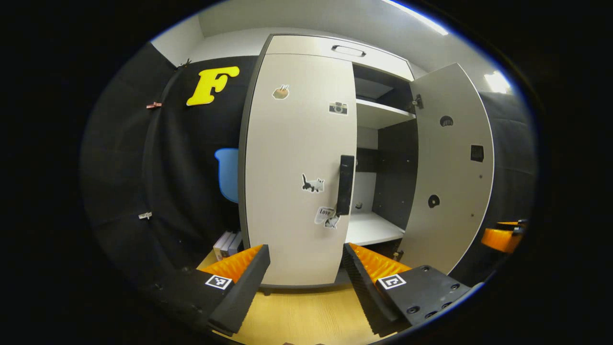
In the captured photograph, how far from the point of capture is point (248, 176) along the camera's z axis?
12.67 inches

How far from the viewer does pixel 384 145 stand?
591mm

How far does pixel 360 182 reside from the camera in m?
0.66

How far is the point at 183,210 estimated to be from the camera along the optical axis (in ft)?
2.13

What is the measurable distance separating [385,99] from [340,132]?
1.347 feet

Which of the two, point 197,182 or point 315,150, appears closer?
point 315,150

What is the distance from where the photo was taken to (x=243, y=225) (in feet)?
1.10

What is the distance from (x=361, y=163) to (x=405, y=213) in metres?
0.32

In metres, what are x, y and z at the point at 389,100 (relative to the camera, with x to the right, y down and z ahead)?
(0.350, -0.347, 0.495)

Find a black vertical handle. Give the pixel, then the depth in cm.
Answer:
[345, 184], 31.7 cm

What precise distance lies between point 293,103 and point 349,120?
0.460 ft

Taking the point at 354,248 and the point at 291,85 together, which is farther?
the point at 291,85

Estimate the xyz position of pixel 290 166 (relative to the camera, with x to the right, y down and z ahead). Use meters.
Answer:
(-0.030, -0.020, 0.331)

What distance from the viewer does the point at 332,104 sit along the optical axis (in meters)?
0.33

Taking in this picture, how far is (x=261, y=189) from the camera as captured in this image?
0.33 meters

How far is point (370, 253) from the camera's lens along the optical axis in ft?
0.37

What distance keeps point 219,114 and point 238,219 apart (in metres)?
0.62

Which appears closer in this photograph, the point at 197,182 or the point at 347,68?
the point at 347,68
